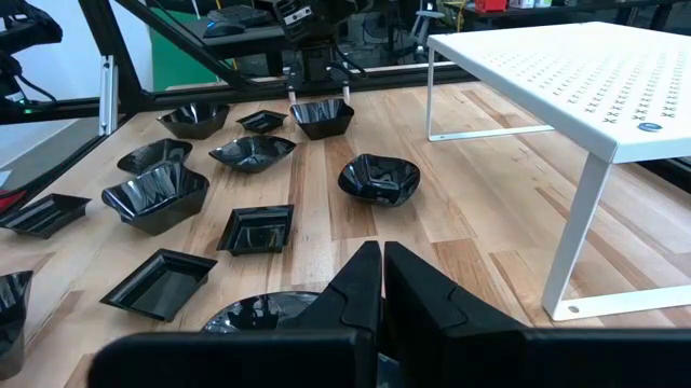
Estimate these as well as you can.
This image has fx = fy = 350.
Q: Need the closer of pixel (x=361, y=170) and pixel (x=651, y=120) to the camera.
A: pixel (x=651, y=120)
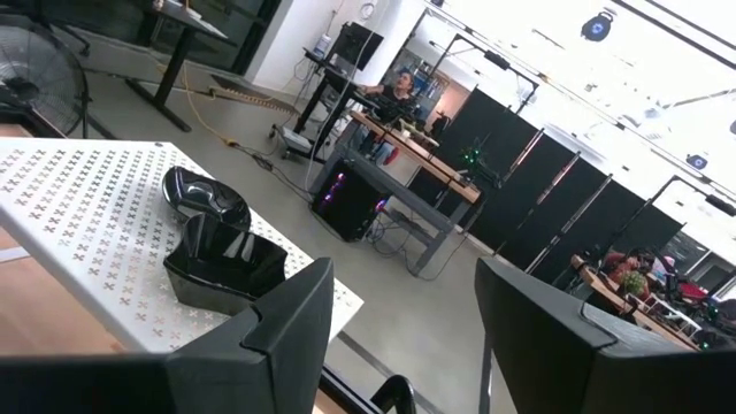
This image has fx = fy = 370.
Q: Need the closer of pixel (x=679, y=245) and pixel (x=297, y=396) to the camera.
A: pixel (x=297, y=396)
